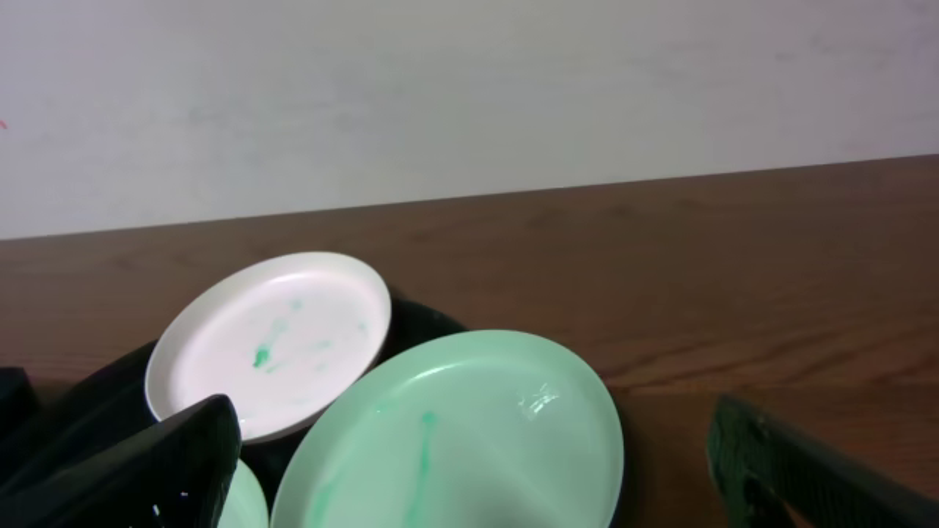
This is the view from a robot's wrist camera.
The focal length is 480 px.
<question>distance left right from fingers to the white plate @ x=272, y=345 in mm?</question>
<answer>Left 152 millimeters</answer>
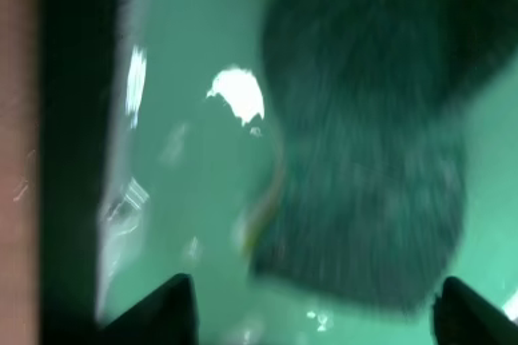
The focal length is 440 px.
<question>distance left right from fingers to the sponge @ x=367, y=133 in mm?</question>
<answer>Right 16 millimeters</answer>
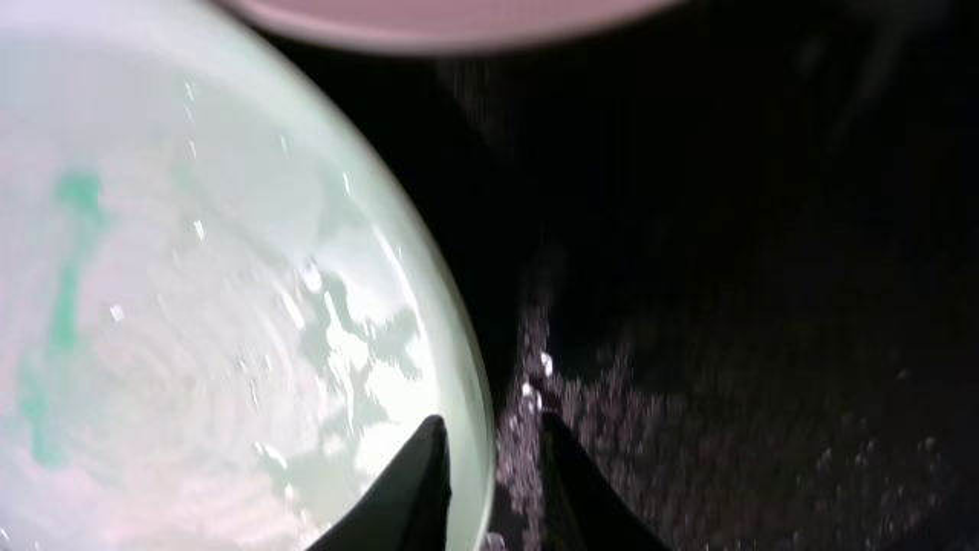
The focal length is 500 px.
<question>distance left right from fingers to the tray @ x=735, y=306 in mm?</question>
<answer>Right 52 millimeters</answer>
